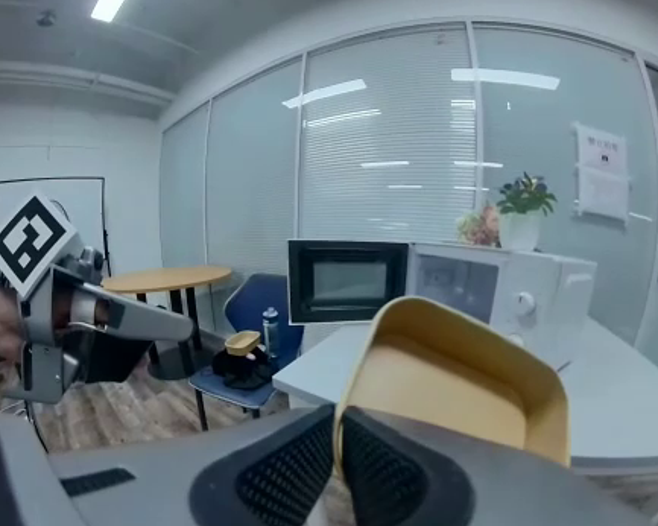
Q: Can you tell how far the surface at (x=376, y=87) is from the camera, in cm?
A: Roughly 123.5 cm from the viewpoint.
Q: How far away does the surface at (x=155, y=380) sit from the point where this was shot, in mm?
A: It's about 1340 mm away.
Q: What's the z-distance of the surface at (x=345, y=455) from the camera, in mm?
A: The surface at (x=345, y=455) sits about 89 mm away.
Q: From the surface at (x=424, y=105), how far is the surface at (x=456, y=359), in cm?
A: My estimate is 144.1 cm.
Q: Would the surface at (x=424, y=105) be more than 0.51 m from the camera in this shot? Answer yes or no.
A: Yes.
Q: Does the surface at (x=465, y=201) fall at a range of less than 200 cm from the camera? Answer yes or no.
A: Yes.
